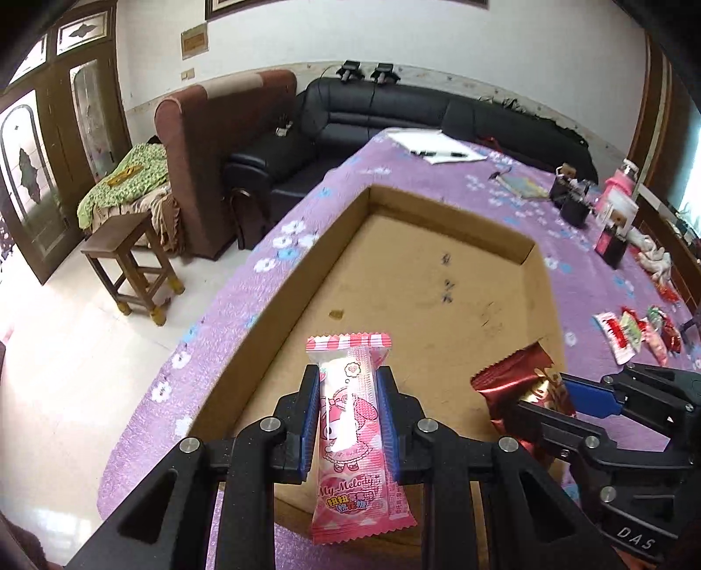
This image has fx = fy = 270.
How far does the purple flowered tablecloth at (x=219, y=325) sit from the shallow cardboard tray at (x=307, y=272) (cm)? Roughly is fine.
roughly 8 cm

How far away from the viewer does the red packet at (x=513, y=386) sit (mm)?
roughly 106 mm

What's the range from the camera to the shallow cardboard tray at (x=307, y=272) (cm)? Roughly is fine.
roughly 20 cm

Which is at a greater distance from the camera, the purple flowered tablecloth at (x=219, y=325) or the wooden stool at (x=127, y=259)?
the wooden stool

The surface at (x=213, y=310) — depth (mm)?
roughly 203 mm

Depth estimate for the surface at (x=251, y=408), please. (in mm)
roughly 154 mm

